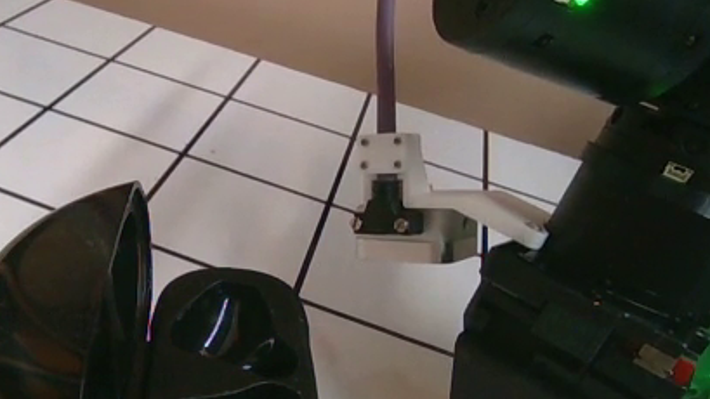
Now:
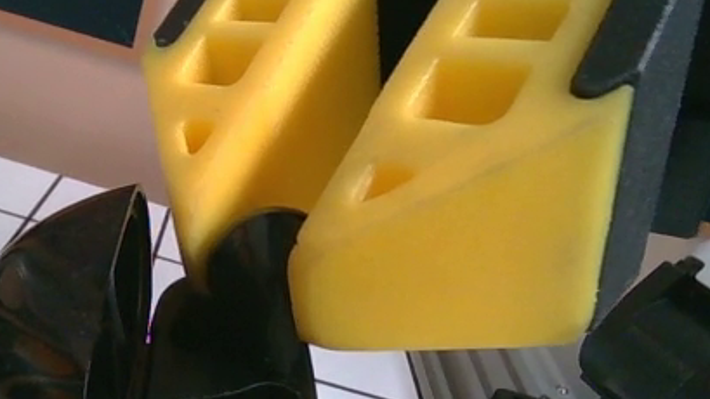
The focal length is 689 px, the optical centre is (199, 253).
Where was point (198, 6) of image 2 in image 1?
moved
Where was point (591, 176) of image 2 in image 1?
out of view
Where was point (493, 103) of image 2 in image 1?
out of view
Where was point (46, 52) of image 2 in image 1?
out of view
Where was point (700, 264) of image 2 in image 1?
out of view
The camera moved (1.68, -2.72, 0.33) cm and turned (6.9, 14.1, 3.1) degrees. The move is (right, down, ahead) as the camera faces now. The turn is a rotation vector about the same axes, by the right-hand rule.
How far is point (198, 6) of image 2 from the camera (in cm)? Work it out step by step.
In image 1: it moved, so can't triangulate
Depth by eye ≈ 10.7 cm
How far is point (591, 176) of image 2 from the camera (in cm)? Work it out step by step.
In image 1: out of view, so can't triangulate
Depth by eye ≈ 7.0 cm
